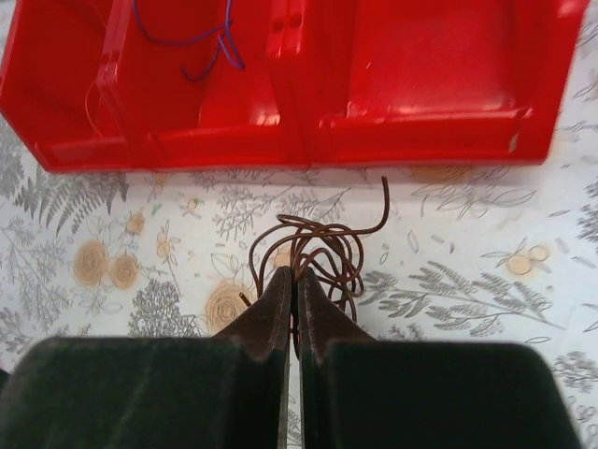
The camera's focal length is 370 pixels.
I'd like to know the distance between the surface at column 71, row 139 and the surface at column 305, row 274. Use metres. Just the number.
0.288
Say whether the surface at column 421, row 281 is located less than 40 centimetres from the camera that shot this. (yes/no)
yes
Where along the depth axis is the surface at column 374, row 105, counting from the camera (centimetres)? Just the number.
23.6
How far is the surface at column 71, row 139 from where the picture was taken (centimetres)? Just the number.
31.5
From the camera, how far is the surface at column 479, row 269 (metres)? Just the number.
0.199
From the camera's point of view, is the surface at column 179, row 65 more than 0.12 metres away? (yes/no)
yes
